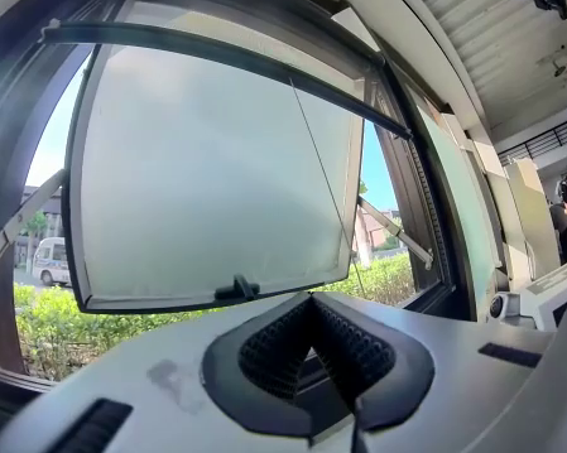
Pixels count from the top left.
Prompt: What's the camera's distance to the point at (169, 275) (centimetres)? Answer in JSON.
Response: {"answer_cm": 43.7}

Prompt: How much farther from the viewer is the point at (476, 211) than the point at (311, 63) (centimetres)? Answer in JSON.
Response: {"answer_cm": 53.1}

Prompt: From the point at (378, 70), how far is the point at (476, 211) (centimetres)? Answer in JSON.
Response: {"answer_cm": 132.4}

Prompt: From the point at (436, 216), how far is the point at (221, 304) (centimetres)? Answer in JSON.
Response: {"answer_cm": 59.5}

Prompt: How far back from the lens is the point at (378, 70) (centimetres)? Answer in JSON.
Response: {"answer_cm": 48.7}

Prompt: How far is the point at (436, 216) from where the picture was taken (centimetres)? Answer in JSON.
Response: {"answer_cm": 39.4}

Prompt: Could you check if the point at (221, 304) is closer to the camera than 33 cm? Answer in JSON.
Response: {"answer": false}

